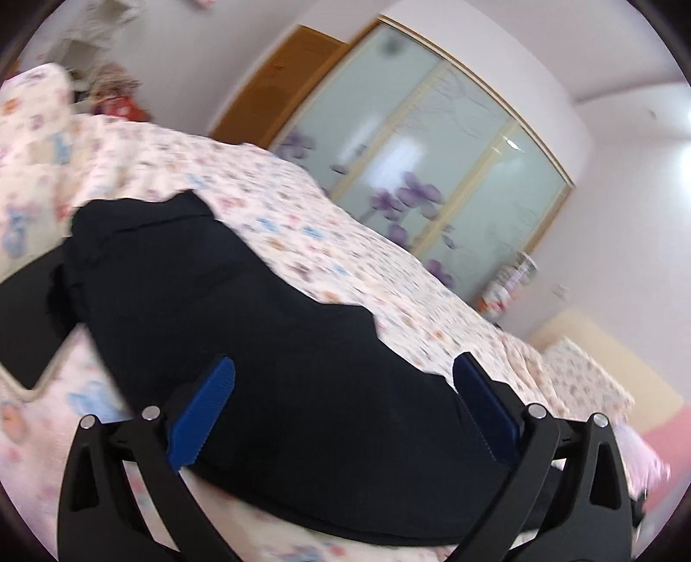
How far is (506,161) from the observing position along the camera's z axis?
6.472 ft

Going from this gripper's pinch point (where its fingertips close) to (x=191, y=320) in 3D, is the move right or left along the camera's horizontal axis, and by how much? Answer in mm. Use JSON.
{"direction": "left", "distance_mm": 100}

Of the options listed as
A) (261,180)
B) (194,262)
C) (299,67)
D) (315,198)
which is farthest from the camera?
(299,67)

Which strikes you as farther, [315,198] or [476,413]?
[315,198]

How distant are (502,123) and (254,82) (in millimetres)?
2828

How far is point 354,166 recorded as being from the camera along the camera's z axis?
2.16 meters

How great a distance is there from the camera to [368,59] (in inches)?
72.15

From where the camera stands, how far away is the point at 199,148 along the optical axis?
1.612 feet

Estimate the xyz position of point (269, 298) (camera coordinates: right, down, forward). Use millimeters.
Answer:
(-69, 14, 237)

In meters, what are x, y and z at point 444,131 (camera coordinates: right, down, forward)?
(0.883, -1.349, 1.971)

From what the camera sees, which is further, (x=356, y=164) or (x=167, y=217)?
(x=356, y=164)

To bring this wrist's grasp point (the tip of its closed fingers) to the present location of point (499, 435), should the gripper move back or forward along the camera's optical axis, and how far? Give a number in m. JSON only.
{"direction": "back", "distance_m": 0.068}

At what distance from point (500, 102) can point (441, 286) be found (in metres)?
2.07

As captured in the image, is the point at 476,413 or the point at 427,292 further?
the point at 427,292

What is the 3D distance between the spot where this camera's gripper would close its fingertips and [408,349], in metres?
0.35

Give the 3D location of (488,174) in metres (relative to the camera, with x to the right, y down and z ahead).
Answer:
(1.308, -0.996, 2.035)

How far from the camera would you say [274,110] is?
226.1cm

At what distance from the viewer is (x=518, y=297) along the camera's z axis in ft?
6.61

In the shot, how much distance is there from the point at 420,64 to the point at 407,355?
103.21 inches

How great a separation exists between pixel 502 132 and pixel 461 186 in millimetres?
752

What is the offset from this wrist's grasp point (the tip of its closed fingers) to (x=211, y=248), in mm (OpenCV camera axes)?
(-121, -66, 87)

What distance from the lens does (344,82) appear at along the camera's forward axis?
1.94 m

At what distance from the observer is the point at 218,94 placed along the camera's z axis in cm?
228.4

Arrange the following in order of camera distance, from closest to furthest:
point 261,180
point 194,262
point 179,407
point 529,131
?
point 179,407, point 194,262, point 261,180, point 529,131

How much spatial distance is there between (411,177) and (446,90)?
0.97 metres

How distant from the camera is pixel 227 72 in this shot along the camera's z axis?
6.835 ft

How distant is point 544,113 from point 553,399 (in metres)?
2.67
